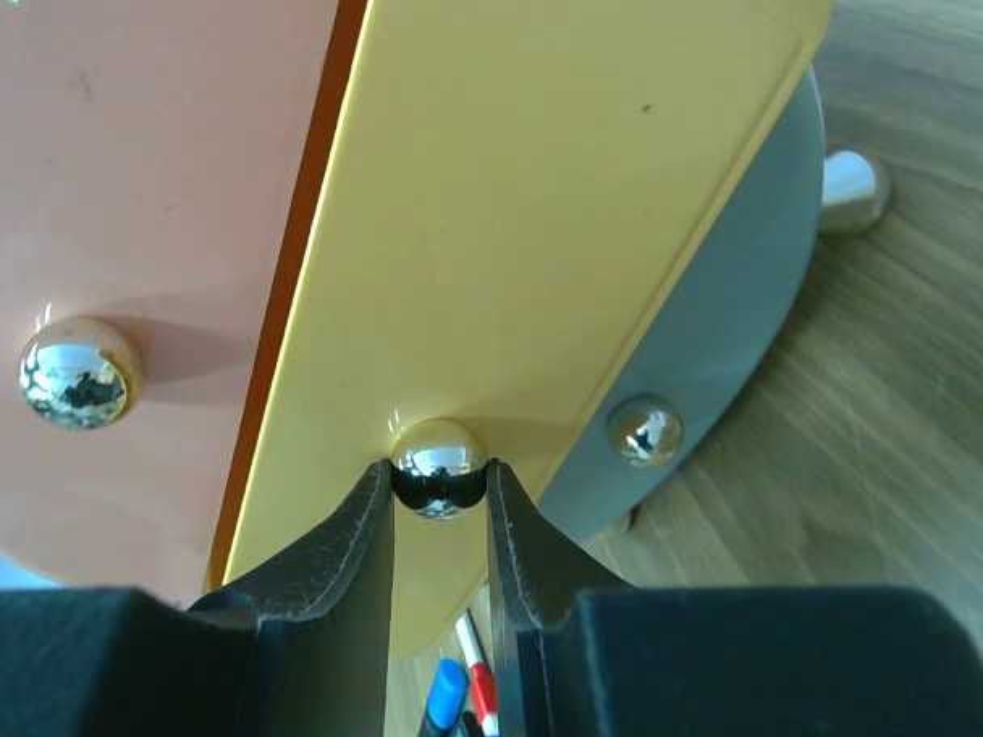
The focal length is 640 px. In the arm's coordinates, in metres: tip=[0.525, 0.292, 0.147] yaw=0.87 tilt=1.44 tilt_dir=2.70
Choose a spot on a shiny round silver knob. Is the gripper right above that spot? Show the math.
Shiny round silver knob: pixel (438, 459)
Going straight down, the gripper lands at: (810, 520)
Error right in the image ~ 0.014 m (measured parallel to the ground, though from here the point appears left of the landing spot)
Error up in the image ~ -0.001 m
Image right, in the arm's axes = (cos(yaw), sin(yaw)) = (cos(0.87), sin(0.87)) = (0.645, 0.764)
Image up, in the arm's axes = (-sin(yaw), cos(yaw)) = (-0.764, 0.645)
Move = error right * image right + error up * image up = 0.014 * (0.645, 0.764) + (-0.001) * (-0.764, 0.645) = (0.010, 0.010) m
Target = tip + move = (0.525, 0.292) + (0.010, 0.010) = (0.535, 0.302) m
Distance to move = sqrt(0.010**2 + 0.010**2) = 0.014 m
Lined up (within 0.02 m)? 0.014 < 0.02, so yes
